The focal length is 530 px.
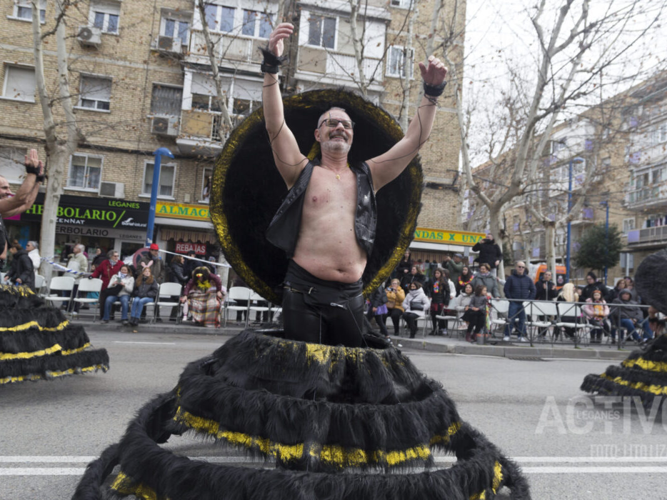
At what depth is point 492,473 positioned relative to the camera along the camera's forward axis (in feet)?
7.07

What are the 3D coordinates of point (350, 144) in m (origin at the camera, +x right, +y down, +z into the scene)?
(0.09, -0.56, 2.78)

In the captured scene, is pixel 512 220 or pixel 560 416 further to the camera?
pixel 512 220

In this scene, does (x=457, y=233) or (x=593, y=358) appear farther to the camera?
(x=457, y=233)

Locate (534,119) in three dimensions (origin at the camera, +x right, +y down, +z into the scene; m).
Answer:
(5.71, -3.70, 14.99)

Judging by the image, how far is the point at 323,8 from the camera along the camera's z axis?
22.1 m

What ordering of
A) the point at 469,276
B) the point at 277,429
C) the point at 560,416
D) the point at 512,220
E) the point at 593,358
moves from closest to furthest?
the point at 277,429
the point at 560,416
the point at 593,358
the point at 469,276
the point at 512,220

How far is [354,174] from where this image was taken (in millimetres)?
2800

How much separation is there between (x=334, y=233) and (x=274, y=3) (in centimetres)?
2160

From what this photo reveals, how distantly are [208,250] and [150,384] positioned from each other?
17.6 m

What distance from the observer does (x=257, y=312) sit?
14.8 m

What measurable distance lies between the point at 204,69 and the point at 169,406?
2203 cm

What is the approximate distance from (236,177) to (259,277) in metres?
0.58

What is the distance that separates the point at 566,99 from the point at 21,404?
14431mm

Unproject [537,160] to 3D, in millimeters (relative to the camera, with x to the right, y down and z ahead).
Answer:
(6696, -2940, 17297)

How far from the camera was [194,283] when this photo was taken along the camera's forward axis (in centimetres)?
1323

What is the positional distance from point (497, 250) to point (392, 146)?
39.7 feet

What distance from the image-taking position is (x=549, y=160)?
30.5 metres

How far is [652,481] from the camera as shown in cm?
328

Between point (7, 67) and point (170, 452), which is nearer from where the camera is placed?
point (170, 452)

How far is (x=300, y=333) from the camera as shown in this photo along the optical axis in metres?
2.52

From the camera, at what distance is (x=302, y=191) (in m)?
2.65

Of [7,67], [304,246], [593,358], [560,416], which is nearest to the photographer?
[304,246]
